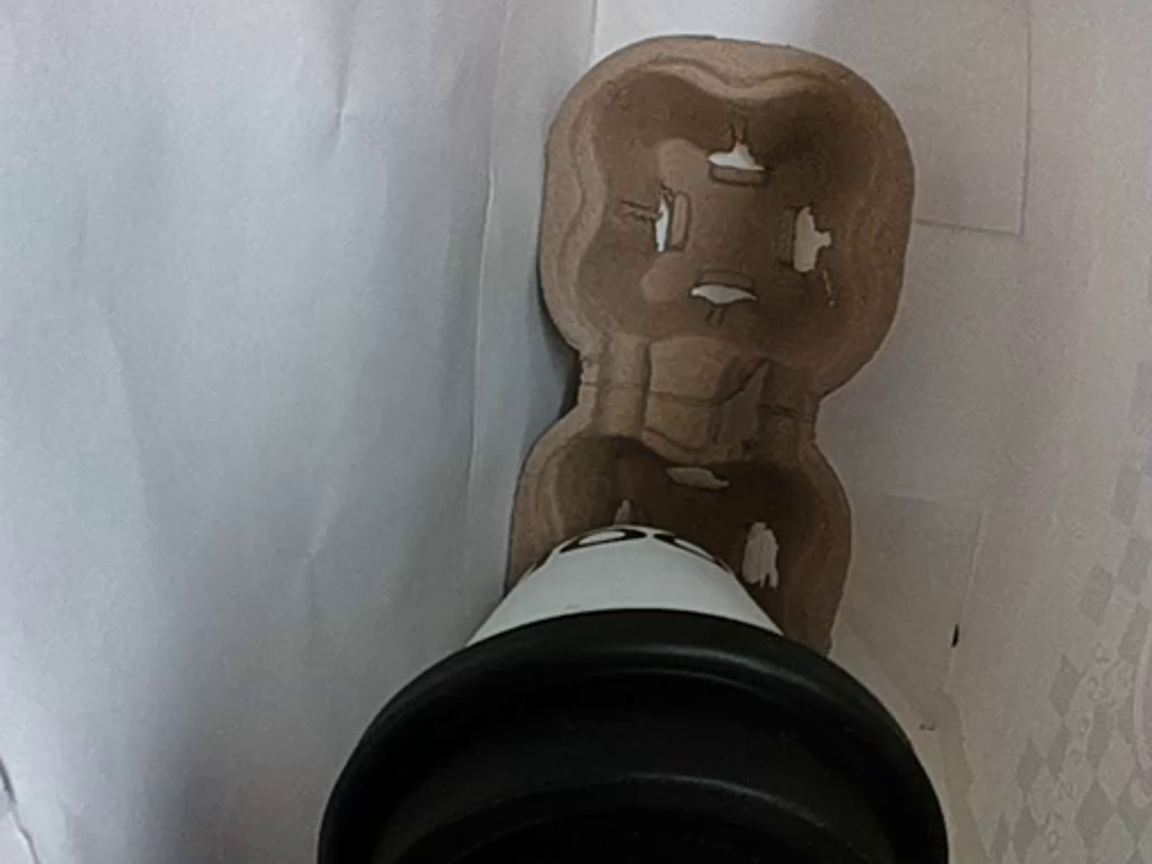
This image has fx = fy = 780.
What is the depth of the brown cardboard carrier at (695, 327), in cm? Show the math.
Real size ~ 9.9 cm
Edges: (546, 299), (866, 360)
Size in the image = sqrt((866 - 546)**2 + (360 - 299)**2) = 326 px
Distance = focal length * real size / size in the image = 780 * 9.9 / 326 = 23.7 cm
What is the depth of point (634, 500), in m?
0.255
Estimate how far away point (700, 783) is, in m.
0.074
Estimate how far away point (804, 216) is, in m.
0.221
